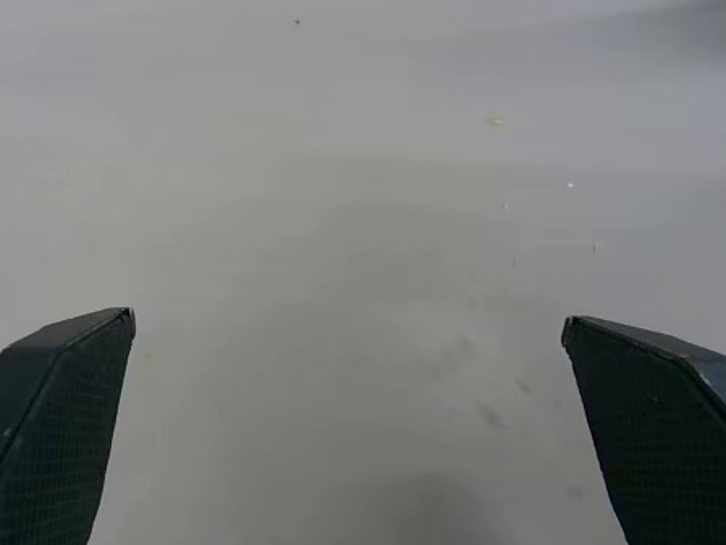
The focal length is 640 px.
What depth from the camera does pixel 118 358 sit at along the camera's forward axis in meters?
0.089

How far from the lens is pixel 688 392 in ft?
0.240

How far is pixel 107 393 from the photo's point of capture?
8.5cm

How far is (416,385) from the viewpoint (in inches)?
4.86

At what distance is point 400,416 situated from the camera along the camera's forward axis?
4.63 inches

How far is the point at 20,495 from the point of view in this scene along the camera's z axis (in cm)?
5.9

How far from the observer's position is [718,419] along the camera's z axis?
6.9cm

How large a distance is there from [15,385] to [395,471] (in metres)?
0.064

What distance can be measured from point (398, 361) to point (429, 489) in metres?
0.030

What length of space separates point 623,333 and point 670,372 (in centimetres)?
1.6

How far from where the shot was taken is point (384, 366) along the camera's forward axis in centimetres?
12.7

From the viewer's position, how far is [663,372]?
3.05 inches

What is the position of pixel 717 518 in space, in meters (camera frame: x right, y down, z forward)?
(0.036, 0.025, 0.067)

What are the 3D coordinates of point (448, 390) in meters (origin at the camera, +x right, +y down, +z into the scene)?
(0.016, 0.023, 0.123)

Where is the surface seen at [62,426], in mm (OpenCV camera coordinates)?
(-34, 17, 69)
